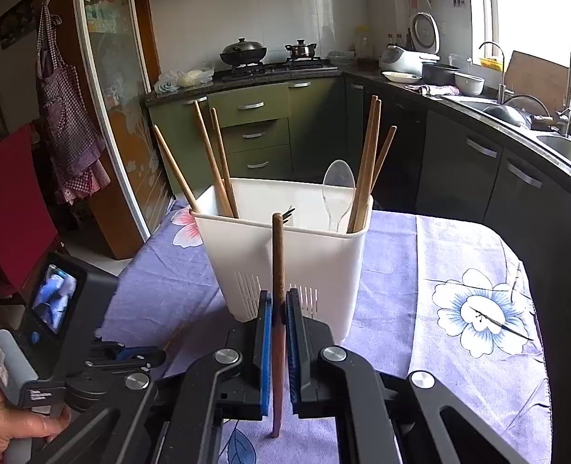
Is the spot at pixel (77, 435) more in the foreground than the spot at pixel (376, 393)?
Yes.
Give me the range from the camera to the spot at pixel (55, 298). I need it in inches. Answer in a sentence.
The spot at pixel (55, 298) appears at a camera distance of 6.1 in.
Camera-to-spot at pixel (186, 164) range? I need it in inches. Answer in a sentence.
Measured from the camera, the spot at pixel (186, 164) is 71.5 in away.
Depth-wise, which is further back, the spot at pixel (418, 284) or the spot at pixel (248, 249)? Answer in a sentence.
Of the spot at pixel (418, 284) and the spot at pixel (248, 249), the one with the larger depth is the spot at pixel (418, 284).
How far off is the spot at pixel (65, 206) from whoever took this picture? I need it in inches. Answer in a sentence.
The spot at pixel (65, 206) appears at a camera distance of 69.4 in.
